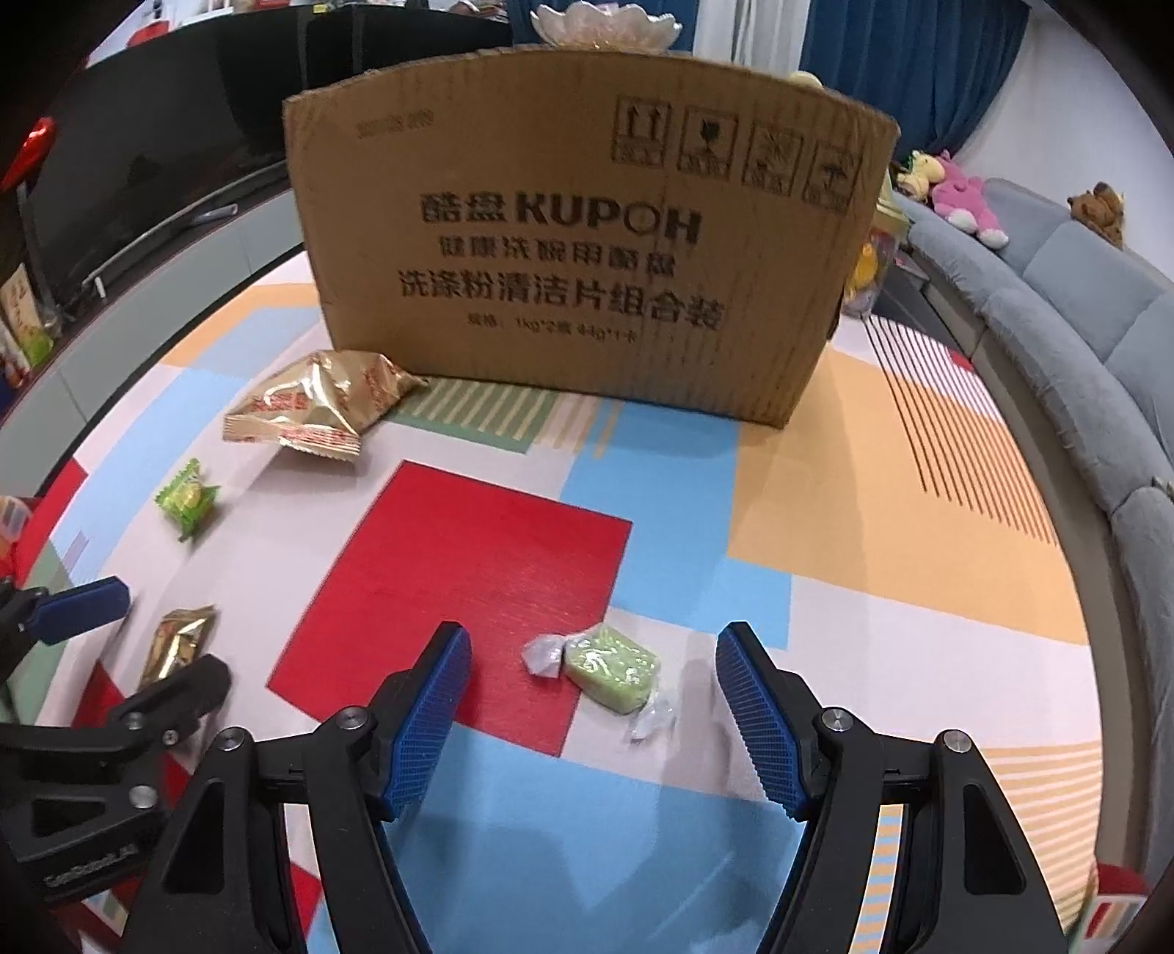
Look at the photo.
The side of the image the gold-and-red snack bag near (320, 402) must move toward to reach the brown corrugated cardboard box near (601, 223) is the right.
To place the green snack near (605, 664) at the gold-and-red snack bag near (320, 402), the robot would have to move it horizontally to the left in the image.
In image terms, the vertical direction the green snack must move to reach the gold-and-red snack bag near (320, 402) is up.
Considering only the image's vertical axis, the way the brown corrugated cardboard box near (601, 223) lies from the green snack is up.
